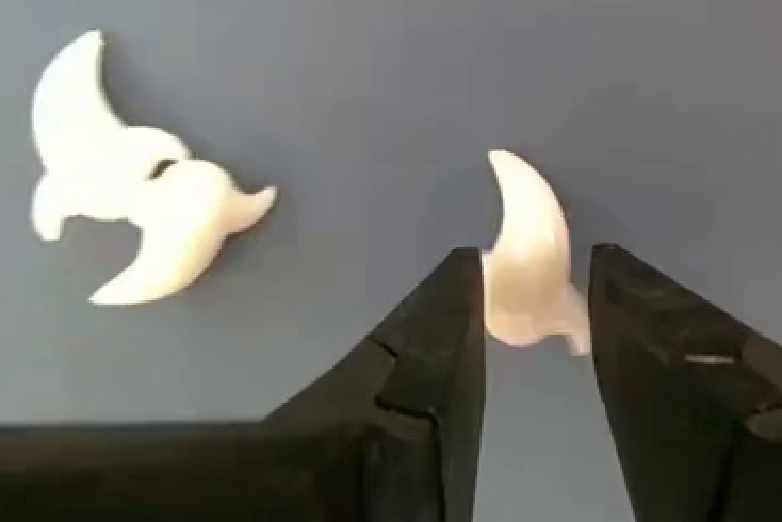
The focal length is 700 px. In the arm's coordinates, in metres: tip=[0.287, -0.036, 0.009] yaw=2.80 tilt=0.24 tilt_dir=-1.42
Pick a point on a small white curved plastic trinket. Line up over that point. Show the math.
Small white curved plastic trinket: at (529, 258)
Spot straight below the gripper: (534, 269)
Gap right in the picture ~ -0.001 m
Gap up in the picture ~ 0.002 m
Picture right, in the arm's axes = (cos(yaw), sin(yaw)) = (cos(2.80), sin(2.80)) = (-0.942, 0.335)
Picture up, in the arm's axes = (-sin(yaw), cos(yaw)) = (-0.335, -0.942)
Move = gap right * picture right + gap up * picture up = -0.001 * (-0.942, 0.335) + 0.002 * (-0.335, -0.942) = (0.000, -0.002) m
Target = tip + move = (0.287, -0.036) + (0.000, -0.002) = (0.287, -0.038) m
Length of the move = sqrt(0.000**2 + (-0.002)**2) = 0.002 m
Lined up to begin with (within 0.02 m)? 0.002 < 0.02, so yes
